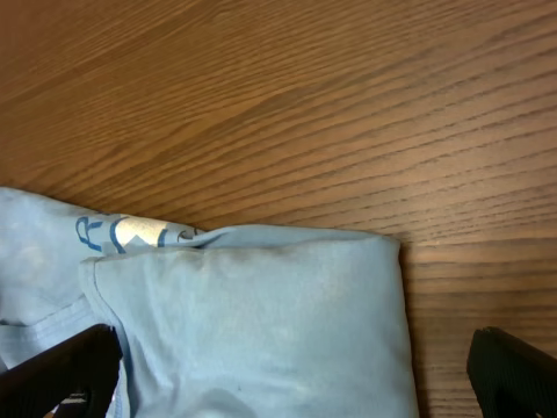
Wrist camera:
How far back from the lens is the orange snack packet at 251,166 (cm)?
orange snack packet not found
